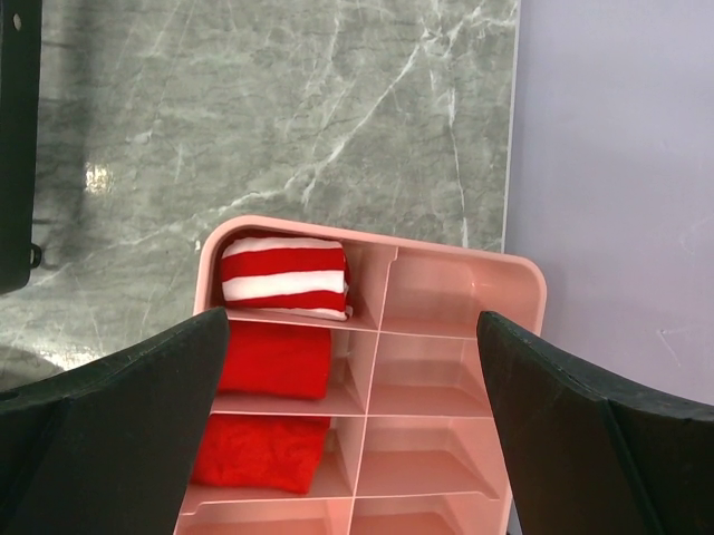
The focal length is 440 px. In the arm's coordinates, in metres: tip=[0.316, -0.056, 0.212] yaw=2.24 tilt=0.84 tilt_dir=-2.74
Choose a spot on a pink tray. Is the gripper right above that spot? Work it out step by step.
Pink tray: pixel (413, 463)
Where the gripper would land: (297, 278)
Gap right in the image ≈ 0.097 m
Gap up in the image ≈ -0.157 m
Image right, in the arm's axes = (cos(yaw), sin(yaw)) = (cos(2.24), sin(2.24)) = (-0.620, 0.784)
Image up, in the arm's axes = (-sin(yaw), cos(yaw)) = (-0.784, -0.620)
Move = gap right × image right + gap up × image up = 0.097 × (-0.620, 0.784) + (-0.157) × (-0.784, -0.620) = (0.063, 0.173) m
Goal = tip + move = (0.316, -0.056) + (0.063, 0.173) = (0.379, 0.117) m
Length of the move = √(0.063² + 0.173²) = 0.184 m
Lined up (within 0.02 m)? 0.184 ≥ 0.02, so no
